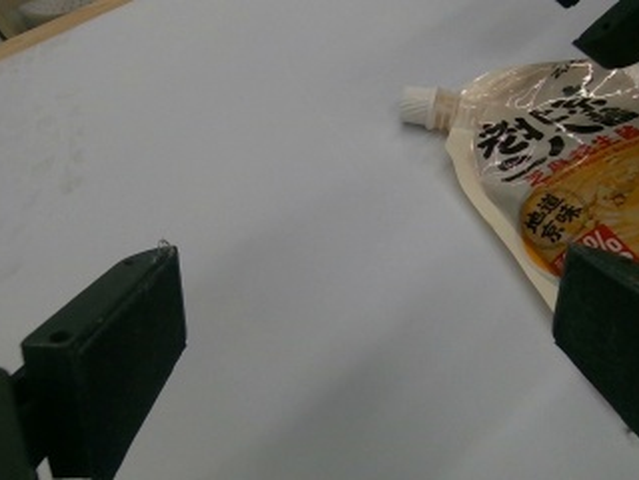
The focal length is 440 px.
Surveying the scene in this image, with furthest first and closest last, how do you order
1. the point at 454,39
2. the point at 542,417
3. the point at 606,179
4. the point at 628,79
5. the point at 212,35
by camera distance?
the point at 212,35, the point at 454,39, the point at 628,79, the point at 606,179, the point at 542,417

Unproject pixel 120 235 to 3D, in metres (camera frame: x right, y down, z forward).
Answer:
(-0.097, -0.002, 0.211)

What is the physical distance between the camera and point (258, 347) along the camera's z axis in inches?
6.54

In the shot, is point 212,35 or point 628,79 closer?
point 628,79

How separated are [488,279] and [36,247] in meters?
0.212

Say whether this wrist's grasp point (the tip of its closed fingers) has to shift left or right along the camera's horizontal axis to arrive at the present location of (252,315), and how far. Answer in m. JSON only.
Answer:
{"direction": "left", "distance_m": 0.037}

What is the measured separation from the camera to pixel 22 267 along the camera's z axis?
210 mm

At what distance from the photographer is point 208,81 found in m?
0.274

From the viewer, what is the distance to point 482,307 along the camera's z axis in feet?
0.527

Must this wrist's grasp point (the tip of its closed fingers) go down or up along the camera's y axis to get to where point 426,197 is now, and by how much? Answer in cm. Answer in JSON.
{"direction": "up", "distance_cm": 2.7}

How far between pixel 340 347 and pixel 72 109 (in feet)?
0.790

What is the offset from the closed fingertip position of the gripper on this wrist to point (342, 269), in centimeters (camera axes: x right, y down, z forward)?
(-0.1, 0.4, 6.6)

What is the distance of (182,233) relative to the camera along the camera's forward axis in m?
0.205

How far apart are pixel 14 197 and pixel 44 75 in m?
0.123

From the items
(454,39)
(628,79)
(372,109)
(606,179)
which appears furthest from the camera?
(454,39)

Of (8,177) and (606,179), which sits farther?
(8,177)

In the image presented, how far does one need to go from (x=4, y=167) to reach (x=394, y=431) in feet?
0.864

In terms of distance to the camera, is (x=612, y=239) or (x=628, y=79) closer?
(x=612, y=239)

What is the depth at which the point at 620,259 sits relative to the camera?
8.2 centimetres

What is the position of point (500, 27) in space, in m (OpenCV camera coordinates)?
(0.108, -0.127, 0.256)

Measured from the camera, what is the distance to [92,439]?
0.064m

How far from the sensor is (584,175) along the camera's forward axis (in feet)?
0.533

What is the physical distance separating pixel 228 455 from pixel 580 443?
11.2 cm

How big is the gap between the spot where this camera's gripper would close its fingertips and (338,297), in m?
0.061

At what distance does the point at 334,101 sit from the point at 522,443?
7.31 inches

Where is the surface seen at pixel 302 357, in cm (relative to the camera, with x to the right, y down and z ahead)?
(-0.6, 4.3, 16.1)

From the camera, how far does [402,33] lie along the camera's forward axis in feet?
0.881
